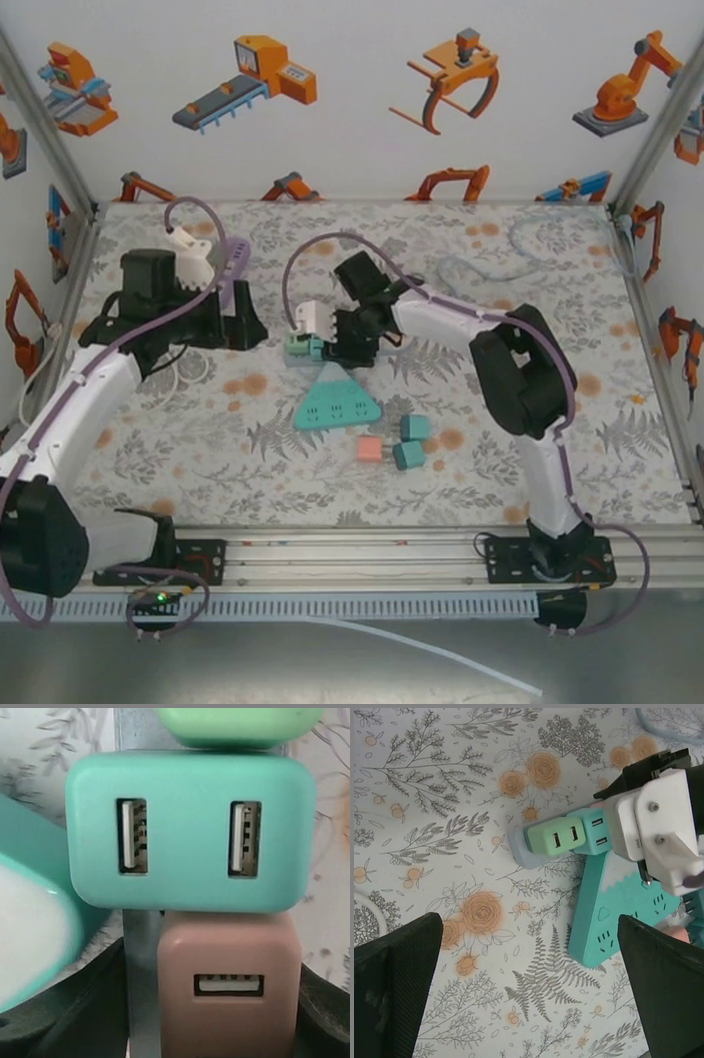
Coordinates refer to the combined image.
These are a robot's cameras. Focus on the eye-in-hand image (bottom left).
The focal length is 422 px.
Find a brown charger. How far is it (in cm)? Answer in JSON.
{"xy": [229, 1025], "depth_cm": 8.5}
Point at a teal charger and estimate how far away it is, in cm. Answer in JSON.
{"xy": [192, 832], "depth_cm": 7.0}
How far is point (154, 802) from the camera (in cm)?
6.9
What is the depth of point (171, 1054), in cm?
8.8
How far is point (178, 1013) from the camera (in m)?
0.09
